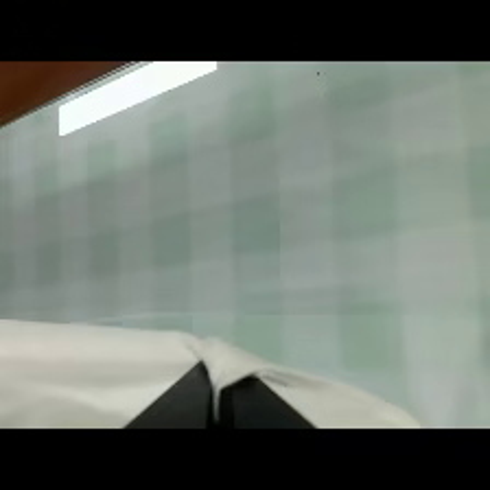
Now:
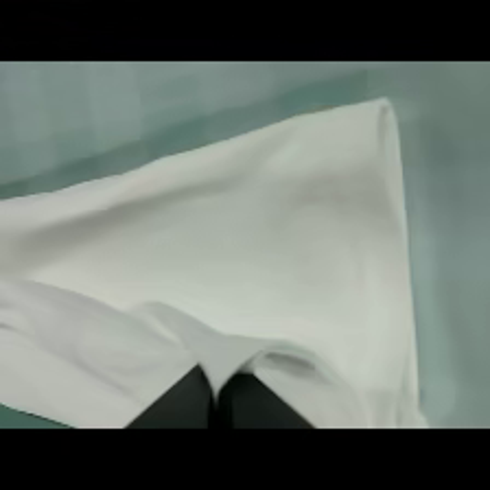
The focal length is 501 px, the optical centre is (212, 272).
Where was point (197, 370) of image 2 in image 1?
on the gripper
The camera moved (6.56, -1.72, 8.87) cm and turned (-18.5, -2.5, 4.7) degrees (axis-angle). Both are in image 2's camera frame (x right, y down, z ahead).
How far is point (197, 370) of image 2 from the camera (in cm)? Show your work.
In image 1: it moves with the camera, so can't triangulate
Depth ~ 17.7 cm
